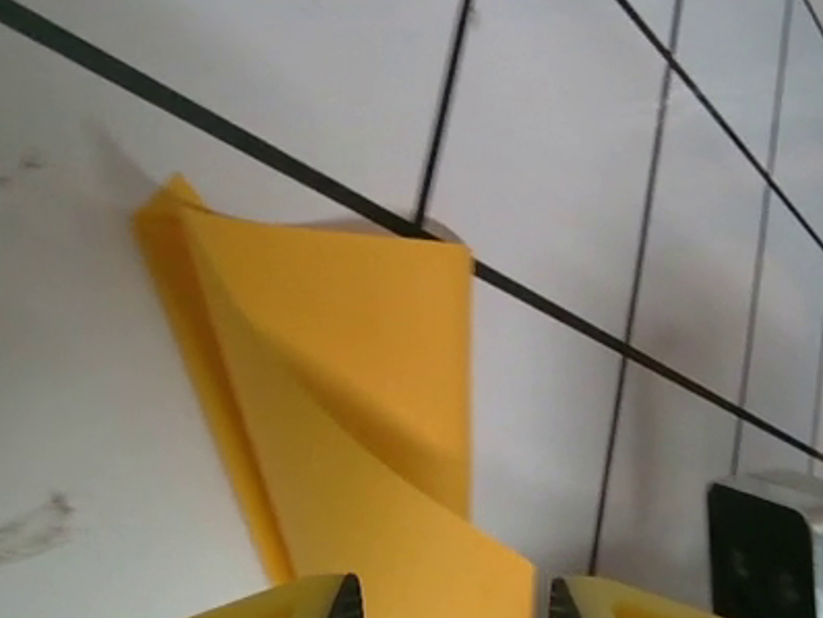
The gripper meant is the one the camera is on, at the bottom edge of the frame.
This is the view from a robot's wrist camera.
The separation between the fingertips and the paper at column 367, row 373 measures 7.8 centimeters.
